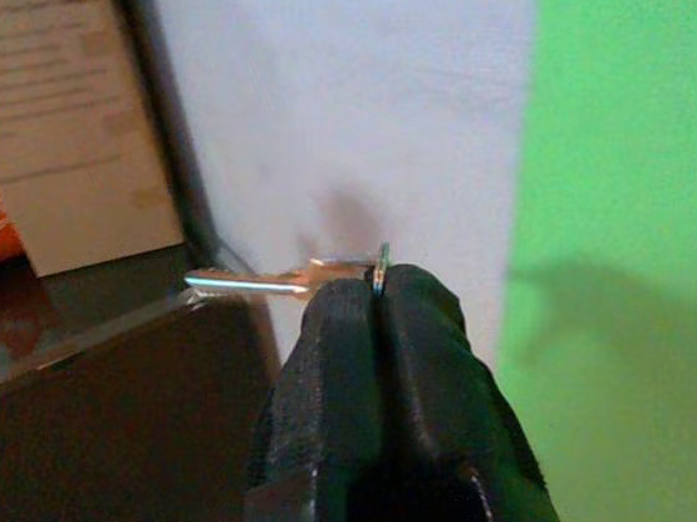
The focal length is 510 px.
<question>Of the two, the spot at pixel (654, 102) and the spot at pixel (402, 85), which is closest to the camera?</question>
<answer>The spot at pixel (654, 102).</answer>
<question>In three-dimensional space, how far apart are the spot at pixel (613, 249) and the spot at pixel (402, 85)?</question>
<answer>0.11 meters.</answer>
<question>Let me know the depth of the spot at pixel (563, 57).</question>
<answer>0.15 meters.</answer>
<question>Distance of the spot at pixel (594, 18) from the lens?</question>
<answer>0.14 meters.</answer>
